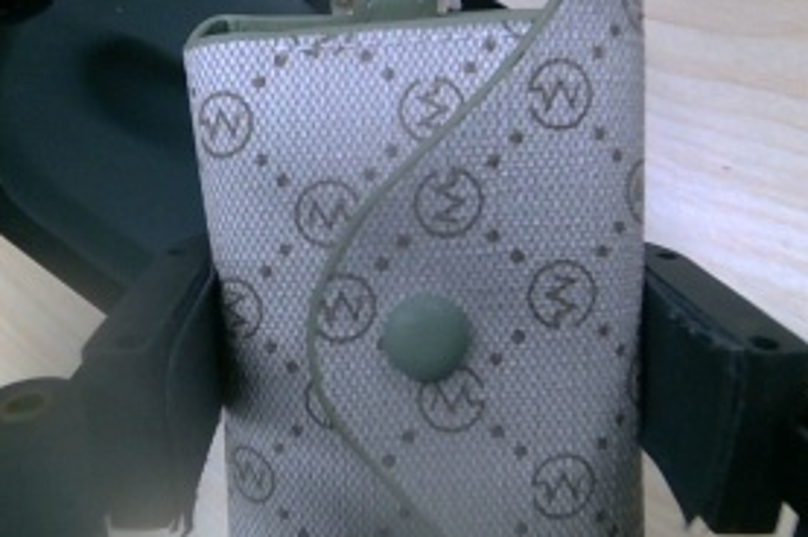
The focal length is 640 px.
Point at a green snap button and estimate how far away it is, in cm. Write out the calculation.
Pixel: (424, 340)
Edge pixels: (388, 317), (464, 355)
Span in pixels = √((464 − 388)² + (355 − 317)²) = 85 px
Actual span ≈ 1.0 cm
Depth = focal length × actual span ÷ span in pixels = 640 × 1.0 ÷ 85 = 7.5 cm
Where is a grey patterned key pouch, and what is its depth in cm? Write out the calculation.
Pixel: (421, 138)
Edge pixels: (220, 271), (640, 271)
Span in pixels = 640 − 220 = 420 px
Actual span ≈ 5.4 cm
Depth = focal length × actual span ÷ span in pixels = 640 × 5.4 ÷ 420 = 8.2 cm
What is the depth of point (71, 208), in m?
0.27
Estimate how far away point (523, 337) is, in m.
0.08
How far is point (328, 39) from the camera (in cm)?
7.6
